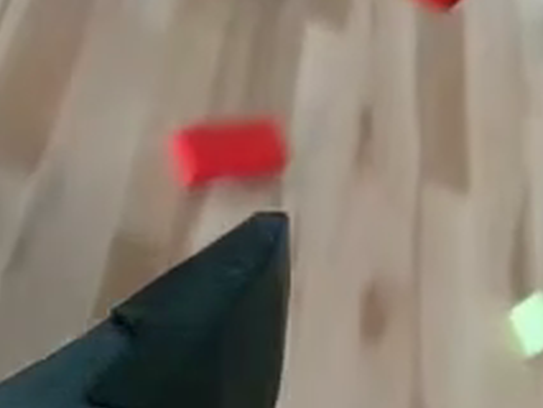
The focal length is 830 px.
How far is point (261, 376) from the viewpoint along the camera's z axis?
93 millimetres

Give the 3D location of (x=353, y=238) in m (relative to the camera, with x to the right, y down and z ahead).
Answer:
(0.050, 0.020, 0.500)

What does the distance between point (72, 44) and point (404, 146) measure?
0.219 metres

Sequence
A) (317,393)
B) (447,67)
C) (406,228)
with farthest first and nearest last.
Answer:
(447,67), (406,228), (317,393)

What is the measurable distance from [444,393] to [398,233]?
0.100 metres

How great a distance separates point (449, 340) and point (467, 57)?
0.234m

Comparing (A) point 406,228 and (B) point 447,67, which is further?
(B) point 447,67

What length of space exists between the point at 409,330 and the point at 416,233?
66 millimetres

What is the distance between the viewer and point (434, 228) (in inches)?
20.86

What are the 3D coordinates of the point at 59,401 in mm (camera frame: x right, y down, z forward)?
(-15, 14, 65)

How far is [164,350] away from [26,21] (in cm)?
44.0

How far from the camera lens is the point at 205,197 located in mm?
473

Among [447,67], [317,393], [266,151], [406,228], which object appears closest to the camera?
[317,393]

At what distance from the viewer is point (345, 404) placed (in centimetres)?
45.1

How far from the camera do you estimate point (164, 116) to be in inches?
19.13

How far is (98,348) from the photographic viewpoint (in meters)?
0.073

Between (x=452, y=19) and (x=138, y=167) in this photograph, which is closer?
(x=138, y=167)

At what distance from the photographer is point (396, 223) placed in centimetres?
51.8

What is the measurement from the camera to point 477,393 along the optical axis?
485mm

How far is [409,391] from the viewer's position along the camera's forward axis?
469 mm

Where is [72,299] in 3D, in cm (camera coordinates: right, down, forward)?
(-9.3, 4.5, 41.9)

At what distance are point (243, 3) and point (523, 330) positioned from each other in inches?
10.98
